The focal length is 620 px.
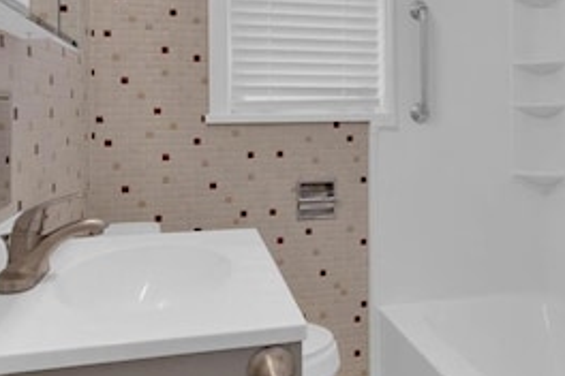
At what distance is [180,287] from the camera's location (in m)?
1.35

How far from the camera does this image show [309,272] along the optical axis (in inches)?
96.2

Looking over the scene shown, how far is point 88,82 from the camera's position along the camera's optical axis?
2226 mm

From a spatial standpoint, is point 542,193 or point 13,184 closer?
point 13,184

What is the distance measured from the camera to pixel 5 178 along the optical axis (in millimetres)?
1354

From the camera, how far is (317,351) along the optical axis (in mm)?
1874

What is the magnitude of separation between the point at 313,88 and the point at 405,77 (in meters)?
0.36

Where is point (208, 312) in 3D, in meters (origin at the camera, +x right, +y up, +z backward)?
(-0.10, -0.18, -0.96)

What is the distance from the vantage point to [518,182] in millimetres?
2483

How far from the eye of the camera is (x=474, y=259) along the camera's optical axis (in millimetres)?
2478

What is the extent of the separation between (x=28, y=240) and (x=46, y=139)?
24.0 inches

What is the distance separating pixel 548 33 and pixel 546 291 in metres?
1.05

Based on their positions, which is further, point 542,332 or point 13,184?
point 542,332

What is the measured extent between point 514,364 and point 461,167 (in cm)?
77

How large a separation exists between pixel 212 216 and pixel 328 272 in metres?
0.49

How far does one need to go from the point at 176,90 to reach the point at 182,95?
27 mm

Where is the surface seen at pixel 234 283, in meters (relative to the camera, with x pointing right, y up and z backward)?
(-0.08, -0.16, -1.12)

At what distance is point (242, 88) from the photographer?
7.70ft

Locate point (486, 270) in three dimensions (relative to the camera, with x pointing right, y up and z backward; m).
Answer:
(0.83, -0.32, -2.49)

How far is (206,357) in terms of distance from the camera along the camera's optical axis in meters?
0.90
